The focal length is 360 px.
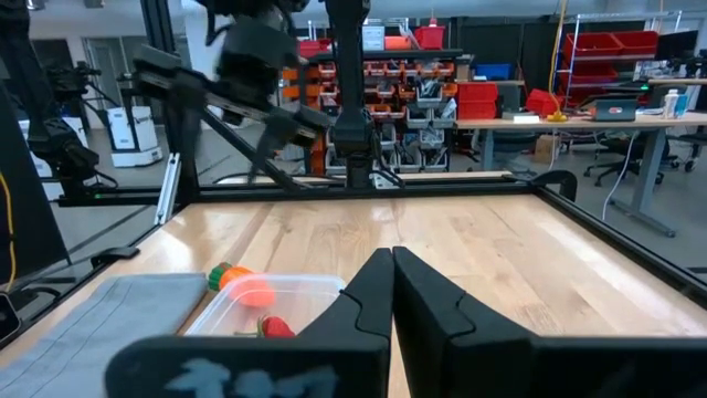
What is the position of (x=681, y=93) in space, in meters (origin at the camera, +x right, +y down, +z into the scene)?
(1.839, -0.602, 2.028)

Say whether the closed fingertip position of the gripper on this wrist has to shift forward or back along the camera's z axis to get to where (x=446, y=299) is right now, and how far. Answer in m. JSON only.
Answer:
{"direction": "back", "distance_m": 0.038}

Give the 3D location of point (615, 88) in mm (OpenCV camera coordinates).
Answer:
(2179, -929, 2999)

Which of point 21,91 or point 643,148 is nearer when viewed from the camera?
point 21,91

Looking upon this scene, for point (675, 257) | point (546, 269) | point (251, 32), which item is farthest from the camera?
point (675, 257)

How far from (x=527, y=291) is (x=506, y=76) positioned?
350.4 cm

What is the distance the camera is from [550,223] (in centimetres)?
56.7

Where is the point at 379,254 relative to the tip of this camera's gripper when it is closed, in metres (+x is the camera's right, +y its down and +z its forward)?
(-0.004, -0.003, -0.010)

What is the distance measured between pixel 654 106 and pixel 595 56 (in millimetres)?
1163

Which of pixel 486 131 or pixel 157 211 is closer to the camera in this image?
pixel 157 211

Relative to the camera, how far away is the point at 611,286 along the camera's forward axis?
40.2 cm

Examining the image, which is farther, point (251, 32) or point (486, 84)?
point (486, 84)

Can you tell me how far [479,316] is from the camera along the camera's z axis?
0.064m

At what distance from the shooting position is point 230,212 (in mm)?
666

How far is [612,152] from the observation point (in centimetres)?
297.4

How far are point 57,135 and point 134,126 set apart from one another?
338.2 centimetres

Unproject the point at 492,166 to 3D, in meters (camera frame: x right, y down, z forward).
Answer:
(0.981, -0.241, 2.597)

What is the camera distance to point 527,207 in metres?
0.637

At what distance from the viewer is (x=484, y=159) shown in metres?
2.400

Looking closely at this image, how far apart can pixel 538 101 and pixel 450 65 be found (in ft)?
2.098

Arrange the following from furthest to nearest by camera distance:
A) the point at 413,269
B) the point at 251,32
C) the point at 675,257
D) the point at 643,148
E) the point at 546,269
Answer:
the point at 643,148 → the point at 675,257 → the point at 546,269 → the point at 251,32 → the point at 413,269

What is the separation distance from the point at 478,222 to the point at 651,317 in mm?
262

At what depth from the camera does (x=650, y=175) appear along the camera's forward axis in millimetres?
2251

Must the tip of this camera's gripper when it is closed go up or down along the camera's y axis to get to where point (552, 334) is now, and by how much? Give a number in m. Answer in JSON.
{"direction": "down", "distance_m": 0.108}

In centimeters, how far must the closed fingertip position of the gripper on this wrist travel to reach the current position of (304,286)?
26.5

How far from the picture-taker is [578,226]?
554 mm

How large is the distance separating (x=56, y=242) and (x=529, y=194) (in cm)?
253.0
